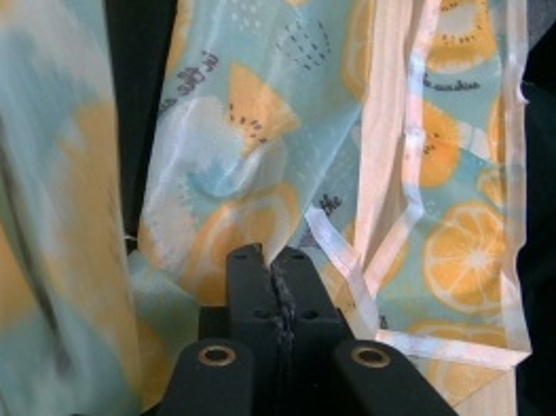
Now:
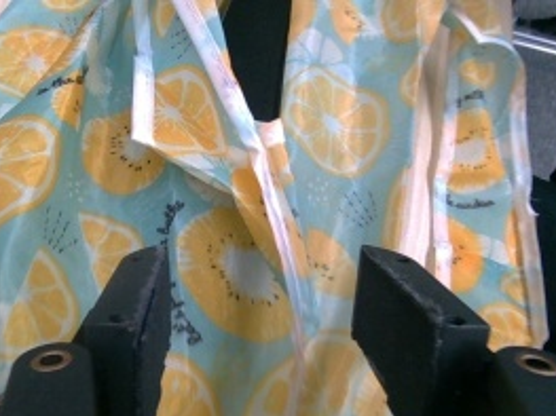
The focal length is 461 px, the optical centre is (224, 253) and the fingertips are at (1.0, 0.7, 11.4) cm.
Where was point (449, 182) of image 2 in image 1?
[428, 58]
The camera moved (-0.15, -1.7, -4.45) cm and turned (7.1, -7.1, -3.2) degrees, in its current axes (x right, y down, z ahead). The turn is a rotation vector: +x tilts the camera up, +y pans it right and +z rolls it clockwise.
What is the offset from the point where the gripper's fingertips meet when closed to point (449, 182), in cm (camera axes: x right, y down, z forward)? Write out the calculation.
Match in image 1: (428, 58)
Lens distortion: small
Without the rotation = (428, 58) rotated by (-7.1, 7.1, 3.2) degrees = (499, 125)
Parallax in y = 125 - 182 = -57 px
Pixels from centre = 125 - 253 = -128 px
Depth = (focal length × move down - pixels from centre × move ahead) / parallax = (461 × (-1.7) - (-128) × (-4.45)) / (-57) = (-783.7 - 569.6) / (-57) = -1353.3 / (-57) = 23.7 cm
Right of the camera = (x - centre x) × depth / focal length = (449 - 224) × 23.7 / 461 = 11.6 cm
Down from the camera = (y - centre y) × depth / focal length = (182 - 253) × 23.7 / 461 = -3.7 cm
From the fingertips = (right, down, depth) - fingertips = (11.6, -3.7, 23.7) - (1.0, 0.7, 11.4) = (10.6, -4.4, 12.3) cm
Between the fingers? no
